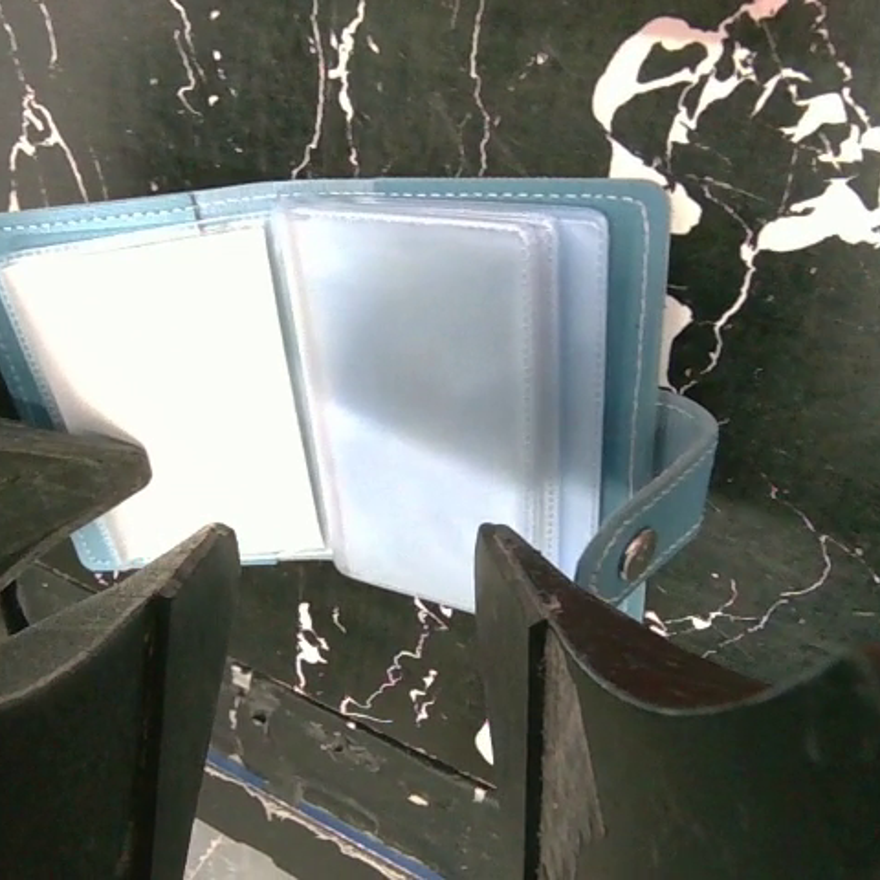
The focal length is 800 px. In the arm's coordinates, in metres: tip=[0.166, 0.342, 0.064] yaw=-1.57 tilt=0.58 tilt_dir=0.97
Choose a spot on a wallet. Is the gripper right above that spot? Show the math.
Wallet: pixel (365, 347)
Spot straight below the gripper: (430, 453)
Error right in the picture ≈ -0.015 m
Error up in the picture ≈ 0.023 m
Picture right, in the arm's axes = (cos(yaw), sin(yaw)) = (cos(-1.57), sin(-1.57)) = (0.001, -1.000)
Picture up, in the arm's axes = (-sin(yaw), cos(yaw)) = (1.000, 0.001)
Move = error right * picture right + error up * picture up = -0.015 * (0.001, -1.000) + 0.023 * (1.000, 0.001) = (0.023, 0.015) m
Goal = tip + move = (0.166, 0.342) + (0.023, 0.015) = (0.189, 0.357) m
Length of the move = sqrt(0.023^2 + 0.015^2) = 0.027 m
Lined up (within 0.02 m)? 0.027 >= 0.02, so no
